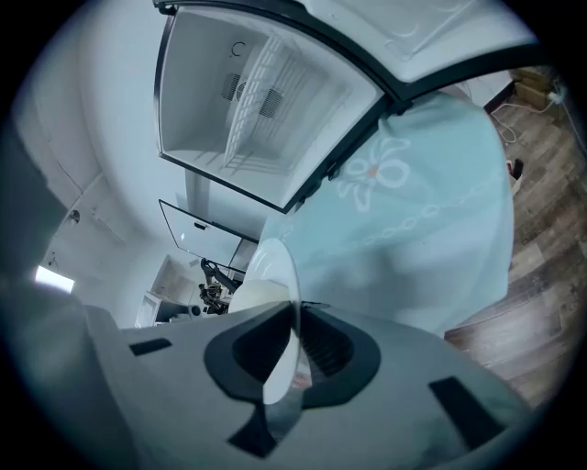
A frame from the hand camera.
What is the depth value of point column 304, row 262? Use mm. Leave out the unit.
283
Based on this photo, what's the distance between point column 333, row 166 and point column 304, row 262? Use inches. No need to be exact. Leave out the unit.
9
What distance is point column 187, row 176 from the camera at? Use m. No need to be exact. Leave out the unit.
0.93
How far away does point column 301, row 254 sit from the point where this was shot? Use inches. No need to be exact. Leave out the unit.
12
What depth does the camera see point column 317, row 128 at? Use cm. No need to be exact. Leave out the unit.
37
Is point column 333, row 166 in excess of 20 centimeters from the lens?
Yes.
